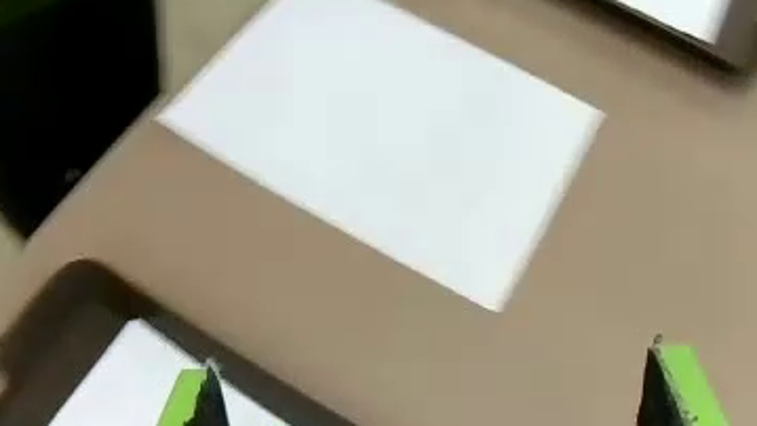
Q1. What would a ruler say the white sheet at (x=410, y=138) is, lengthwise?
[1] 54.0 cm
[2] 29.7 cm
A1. [2] 29.7 cm

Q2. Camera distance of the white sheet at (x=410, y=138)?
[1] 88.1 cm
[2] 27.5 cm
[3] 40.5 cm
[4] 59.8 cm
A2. [4] 59.8 cm

